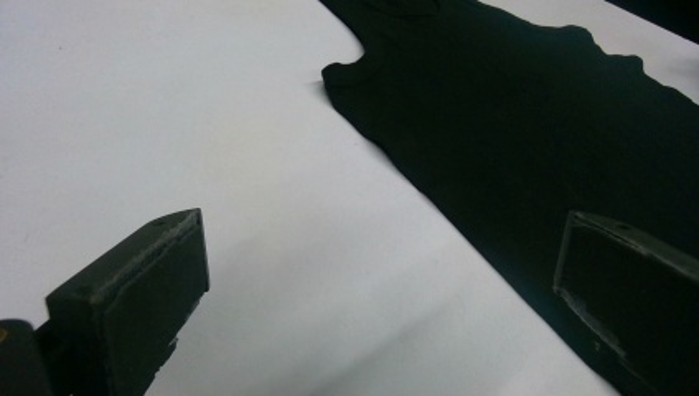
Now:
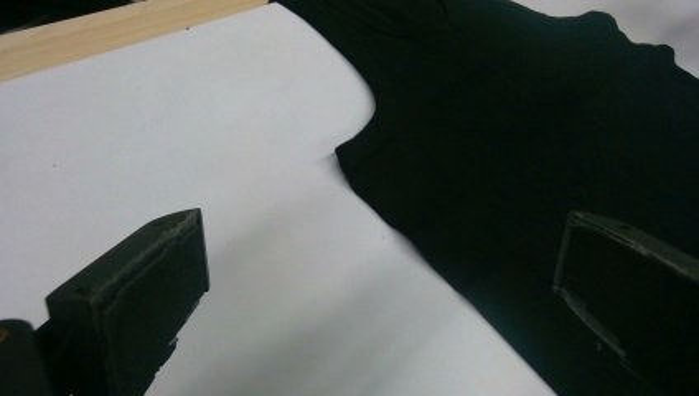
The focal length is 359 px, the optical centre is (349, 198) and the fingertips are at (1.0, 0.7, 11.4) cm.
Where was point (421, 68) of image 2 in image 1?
[409, 36]
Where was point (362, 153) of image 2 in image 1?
[348, 80]
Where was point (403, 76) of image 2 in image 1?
[392, 38]
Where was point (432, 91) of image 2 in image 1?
[418, 52]
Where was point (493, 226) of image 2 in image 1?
[462, 149]
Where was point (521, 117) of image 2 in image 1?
[498, 83]
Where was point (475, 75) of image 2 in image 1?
[459, 49]
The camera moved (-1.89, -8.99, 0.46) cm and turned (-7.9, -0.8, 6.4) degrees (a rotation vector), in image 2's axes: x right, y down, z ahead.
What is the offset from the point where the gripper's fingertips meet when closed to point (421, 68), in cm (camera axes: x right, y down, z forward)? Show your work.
Same point in image 1: (409, 36)
Lens distortion: small
Without the rotation = (409, 36) rotated by (7.9, 0.8, -6.4) degrees = (396, -35)
Shift in y = -35 - 68 = -103 px
Pixels from centre = -35 - 198 = -233 px
Depth = (focal length * move down - pixels from centre * move ahead) / shift = (359 * (-8.99) - (-233) * 0.46) / (-103) = (-3227.41 - (-107.18)) / (-103) = -3120.23 / (-103) = 30.3 cm
Right of the camera = (x - centre x) * depth / focal length = (421 - 349) * 30.3 / 359 = 6.1 cm
Down from the camera = (y - centre y) * depth / focal length = (68 - 198) * 30.3 / 359 = -11.0 cm
From the fingertips = (right, down, depth) - fingertips = (6.1, -11.0, 30.3) - (1.0, 0.7, 11.4) = (5.1, -11.7, 18.9) cm
Between the fingers? no
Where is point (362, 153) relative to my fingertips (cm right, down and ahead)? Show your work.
Same point in image 1: (348, 80)
Lens distortion: small
Without the rotation = (348, 80) rotated by (7.9, 0.8, -6.4) degrees = (336, 23)
Shift in y = 23 - 153 = -130 px
Pixels from centre = 23 - 198 = -175 px
Depth = (focal length * move down - pixels from centre * move ahead) / shift = (359 * (-8.99) - (-175) * 0.46) / (-130) = (-3227.41 - (-80.5)) / (-130) = -3146.91 / (-130) = 24.2 cm
Right of the camera = (x - centre x) * depth / focal length = (362 - 349) * 24.2 / 359 = 0.9 cm
Down from the camera = (y - centre y) * depth / focal length = (153 - 198) * 24.2 / 359 = -3.0 cm
From the fingertips = (right, down, depth) - fingertips = (0.9, -3.0, 24.2) - (1.0, 0.7, 11.4) = (-0.1, -3.7, 12.8) cm
Between the fingers? no
